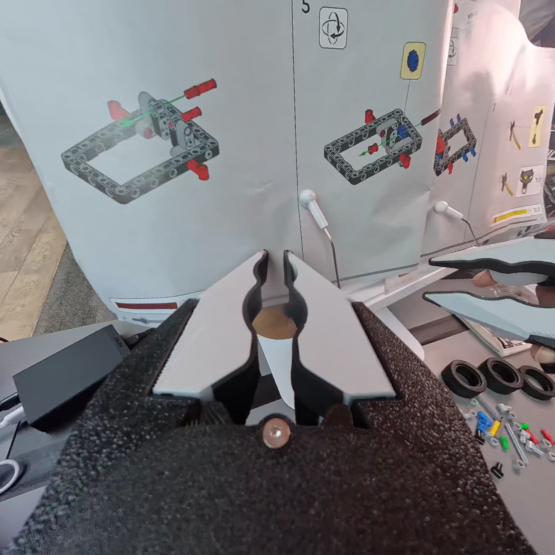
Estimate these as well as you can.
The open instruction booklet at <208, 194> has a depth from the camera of 12.6 centimetres.
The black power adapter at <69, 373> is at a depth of 26.5 centimetres.
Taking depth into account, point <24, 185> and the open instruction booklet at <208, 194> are 287.9 centimetres apart.
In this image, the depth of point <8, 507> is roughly 20.5 centimetres.
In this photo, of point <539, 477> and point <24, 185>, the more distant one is point <24, 185>.
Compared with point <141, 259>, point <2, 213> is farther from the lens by 155.4 centimetres.
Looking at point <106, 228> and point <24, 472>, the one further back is point <24, 472>.
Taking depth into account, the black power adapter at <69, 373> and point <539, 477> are 51.8 centimetres apart.
